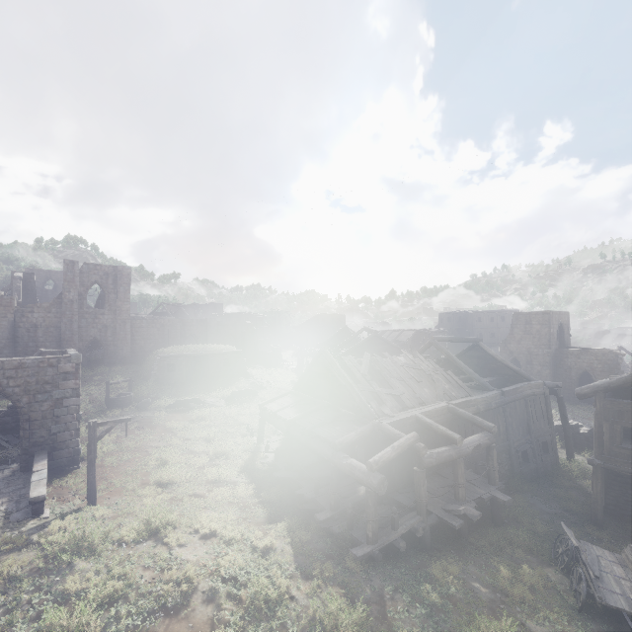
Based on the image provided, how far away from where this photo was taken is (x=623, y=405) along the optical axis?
46.3ft

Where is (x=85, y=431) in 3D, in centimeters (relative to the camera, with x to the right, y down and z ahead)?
(-1511, 754, 2070)

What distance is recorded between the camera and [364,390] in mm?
16484

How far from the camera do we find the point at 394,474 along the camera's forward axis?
1438 centimetres

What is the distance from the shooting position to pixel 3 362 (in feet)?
47.1

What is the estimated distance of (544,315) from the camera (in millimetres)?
38062

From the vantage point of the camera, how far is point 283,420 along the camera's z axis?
17.9 metres

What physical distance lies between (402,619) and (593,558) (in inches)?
289

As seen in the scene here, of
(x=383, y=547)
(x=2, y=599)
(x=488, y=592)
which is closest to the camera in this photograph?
(x=2, y=599)

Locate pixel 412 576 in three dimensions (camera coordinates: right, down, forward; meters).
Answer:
(3.08, 8.34, 10.12)

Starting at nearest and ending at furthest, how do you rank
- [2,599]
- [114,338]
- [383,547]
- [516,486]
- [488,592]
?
1. [2,599]
2. [488,592]
3. [383,547]
4. [516,486]
5. [114,338]

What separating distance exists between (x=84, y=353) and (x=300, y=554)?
32.7 m

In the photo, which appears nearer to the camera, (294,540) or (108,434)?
(294,540)

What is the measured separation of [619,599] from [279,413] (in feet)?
48.3

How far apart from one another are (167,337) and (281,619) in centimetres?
3475

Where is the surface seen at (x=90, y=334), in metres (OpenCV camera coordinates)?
(-23.76, 1.92, 33.28)

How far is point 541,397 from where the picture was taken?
2070 cm

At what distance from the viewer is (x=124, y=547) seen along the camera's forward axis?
9.77 metres

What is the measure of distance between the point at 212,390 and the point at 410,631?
80.9 ft

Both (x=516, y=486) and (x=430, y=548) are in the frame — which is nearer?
(x=430, y=548)

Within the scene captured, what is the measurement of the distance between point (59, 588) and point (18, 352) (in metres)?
30.4

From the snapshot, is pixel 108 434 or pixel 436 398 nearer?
pixel 436 398

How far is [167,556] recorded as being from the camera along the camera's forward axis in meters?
9.64
